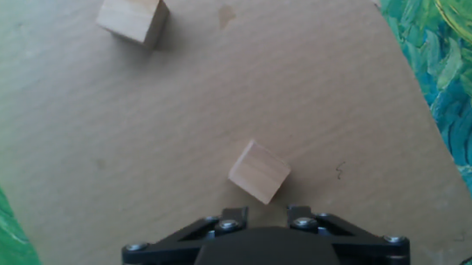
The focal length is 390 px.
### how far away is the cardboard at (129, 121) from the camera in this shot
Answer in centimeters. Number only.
27.0

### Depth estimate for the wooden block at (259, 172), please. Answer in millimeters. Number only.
249

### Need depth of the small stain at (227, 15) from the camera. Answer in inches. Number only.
10.9

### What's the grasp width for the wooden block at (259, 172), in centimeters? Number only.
3.1

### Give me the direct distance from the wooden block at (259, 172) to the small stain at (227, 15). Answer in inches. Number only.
4.4

